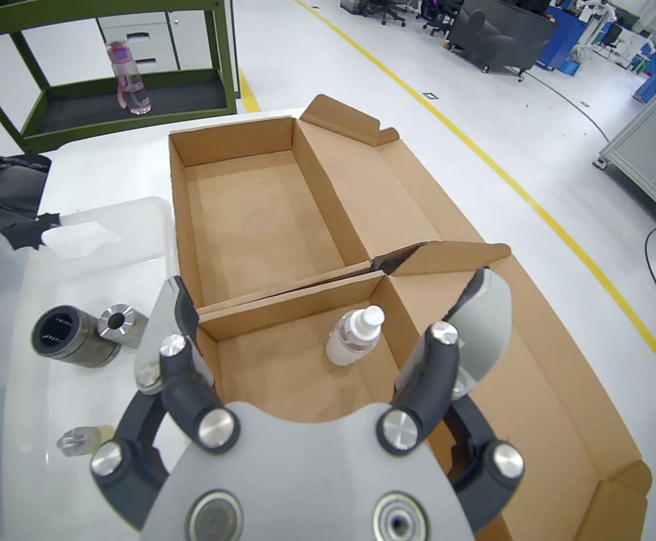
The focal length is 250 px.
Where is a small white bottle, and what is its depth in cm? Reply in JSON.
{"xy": [355, 335], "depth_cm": 20.2}
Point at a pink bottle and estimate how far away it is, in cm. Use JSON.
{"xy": [129, 76], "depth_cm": 75.2}
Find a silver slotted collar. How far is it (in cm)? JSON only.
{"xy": [119, 325], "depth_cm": 26.2}
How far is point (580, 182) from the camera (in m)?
1.701
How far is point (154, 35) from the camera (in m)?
1.335
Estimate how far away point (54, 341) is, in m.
0.235
